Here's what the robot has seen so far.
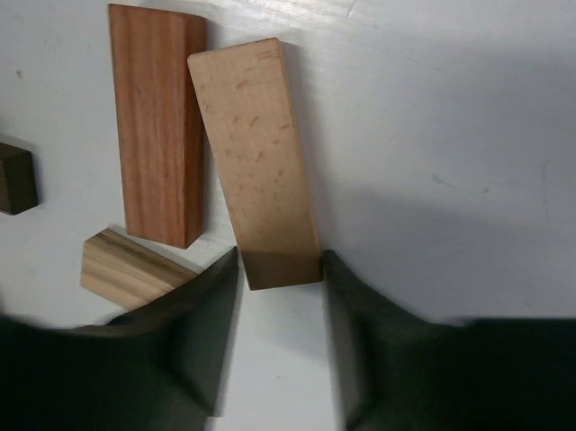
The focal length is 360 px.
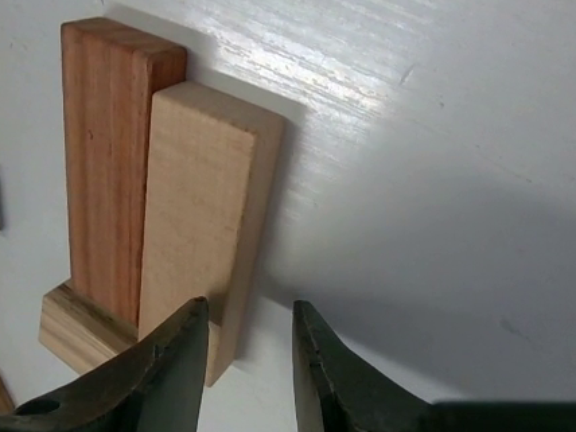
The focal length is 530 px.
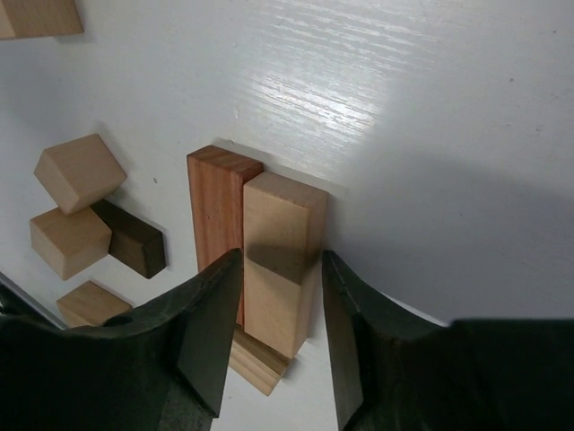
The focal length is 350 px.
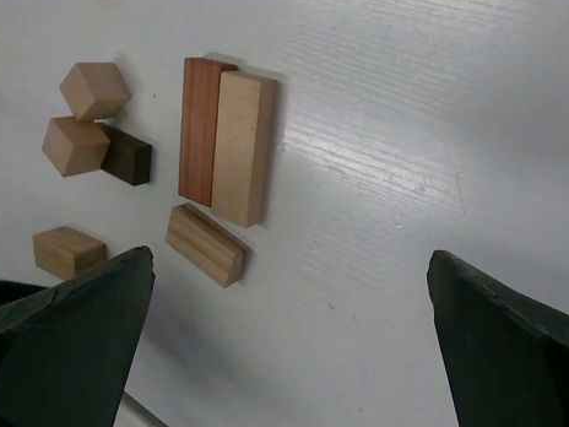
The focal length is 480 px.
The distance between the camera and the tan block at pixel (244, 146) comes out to 0.279 m.
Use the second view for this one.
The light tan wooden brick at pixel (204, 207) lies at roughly 0.134 m from the camera.
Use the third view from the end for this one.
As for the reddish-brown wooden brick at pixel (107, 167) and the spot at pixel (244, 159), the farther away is the reddish-brown wooden brick at pixel (107, 167).
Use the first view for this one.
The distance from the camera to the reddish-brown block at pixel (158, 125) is 0.129 m.
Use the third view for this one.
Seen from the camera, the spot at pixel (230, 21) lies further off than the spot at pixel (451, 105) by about 0.024 m.
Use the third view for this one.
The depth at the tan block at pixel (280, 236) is 0.137 m.
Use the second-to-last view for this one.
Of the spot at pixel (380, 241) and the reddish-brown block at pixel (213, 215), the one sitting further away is the reddish-brown block at pixel (213, 215).
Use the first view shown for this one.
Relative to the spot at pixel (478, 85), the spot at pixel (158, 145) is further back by 0.020 m.
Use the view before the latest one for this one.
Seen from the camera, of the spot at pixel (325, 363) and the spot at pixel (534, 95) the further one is the spot at pixel (325, 363).
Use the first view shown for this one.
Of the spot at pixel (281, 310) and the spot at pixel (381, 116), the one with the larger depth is the spot at pixel (281, 310).
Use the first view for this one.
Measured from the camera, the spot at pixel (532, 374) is 0.031 m away.
